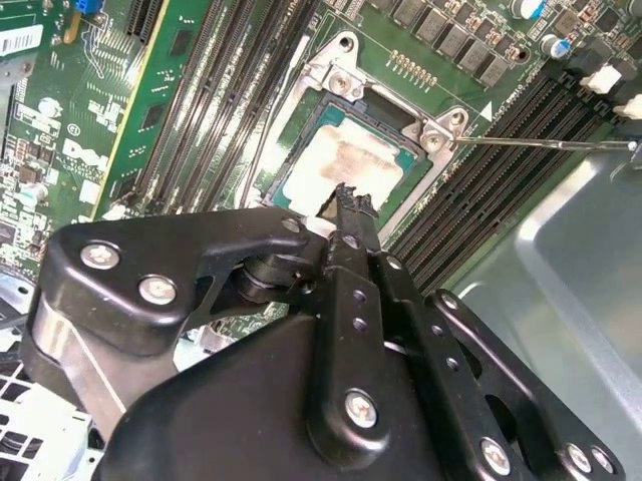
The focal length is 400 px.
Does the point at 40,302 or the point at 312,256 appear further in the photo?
the point at 312,256

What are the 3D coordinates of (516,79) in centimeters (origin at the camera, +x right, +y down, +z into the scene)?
(7.9, -6.4, 15.9)

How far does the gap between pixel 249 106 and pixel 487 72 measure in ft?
0.310

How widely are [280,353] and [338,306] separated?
17 mm

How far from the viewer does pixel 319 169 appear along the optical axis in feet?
0.566

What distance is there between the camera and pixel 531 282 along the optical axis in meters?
0.180

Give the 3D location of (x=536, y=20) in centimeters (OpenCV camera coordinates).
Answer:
(8.1, -8.2, 14.7)

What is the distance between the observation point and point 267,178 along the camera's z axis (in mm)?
180

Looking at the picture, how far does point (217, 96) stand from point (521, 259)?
15.7 cm

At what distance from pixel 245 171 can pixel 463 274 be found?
5.00 inches

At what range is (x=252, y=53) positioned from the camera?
152 mm

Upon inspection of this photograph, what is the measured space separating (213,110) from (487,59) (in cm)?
11.0

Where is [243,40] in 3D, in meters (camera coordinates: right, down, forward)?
(-0.028, -0.075, 0.149)

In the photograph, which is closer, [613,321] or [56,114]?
[613,321]

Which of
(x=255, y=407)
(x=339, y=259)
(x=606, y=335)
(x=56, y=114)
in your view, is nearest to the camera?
(x=255, y=407)

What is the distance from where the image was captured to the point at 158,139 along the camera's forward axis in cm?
16.8

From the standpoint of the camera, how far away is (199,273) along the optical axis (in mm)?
85

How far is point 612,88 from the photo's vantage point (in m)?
0.147

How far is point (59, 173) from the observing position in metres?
0.181

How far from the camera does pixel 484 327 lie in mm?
114

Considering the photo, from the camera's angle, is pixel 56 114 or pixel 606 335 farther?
pixel 56 114

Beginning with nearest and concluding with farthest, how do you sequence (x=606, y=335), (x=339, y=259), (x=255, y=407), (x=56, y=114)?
(x=255, y=407) → (x=339, y=259) → (x=606, y=335) → (x=56, y=114)

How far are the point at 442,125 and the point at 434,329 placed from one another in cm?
10.3
